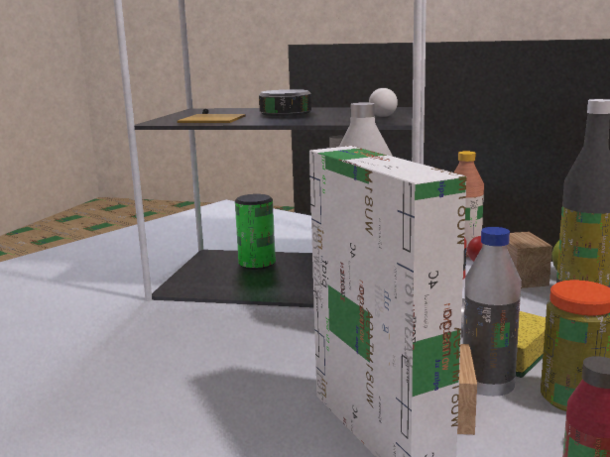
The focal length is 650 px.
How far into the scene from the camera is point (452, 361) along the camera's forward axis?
562 millimetres

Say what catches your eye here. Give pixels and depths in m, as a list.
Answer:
- bottle (590, 205): 0.885 m
- tile (211, 118): 0.987 m
- can (255, 231): 1.114 m
- box (389, 301): 0.561 m

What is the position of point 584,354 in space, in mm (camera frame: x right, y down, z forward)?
(288, 129, 661)

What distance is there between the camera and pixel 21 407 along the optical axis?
742 mm

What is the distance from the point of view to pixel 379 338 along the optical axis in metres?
0.587

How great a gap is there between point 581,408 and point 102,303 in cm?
74.0

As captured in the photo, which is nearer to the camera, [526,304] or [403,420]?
[403,420]

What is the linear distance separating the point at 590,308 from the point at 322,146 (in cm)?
118.8

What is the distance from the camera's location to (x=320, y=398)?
0.731 metres

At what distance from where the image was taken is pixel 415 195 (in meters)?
0.501

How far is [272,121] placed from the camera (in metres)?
0.962

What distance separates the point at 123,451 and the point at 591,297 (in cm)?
49.9

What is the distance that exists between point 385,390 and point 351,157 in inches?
8.61

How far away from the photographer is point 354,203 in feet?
1.939

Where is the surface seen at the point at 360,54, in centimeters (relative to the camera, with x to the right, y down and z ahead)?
(14.0, -43.9, 162.2)

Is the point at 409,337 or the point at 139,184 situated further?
the point at 139,184

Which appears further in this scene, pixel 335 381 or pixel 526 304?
pixel 526 304

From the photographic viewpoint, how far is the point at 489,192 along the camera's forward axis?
4.869 feet
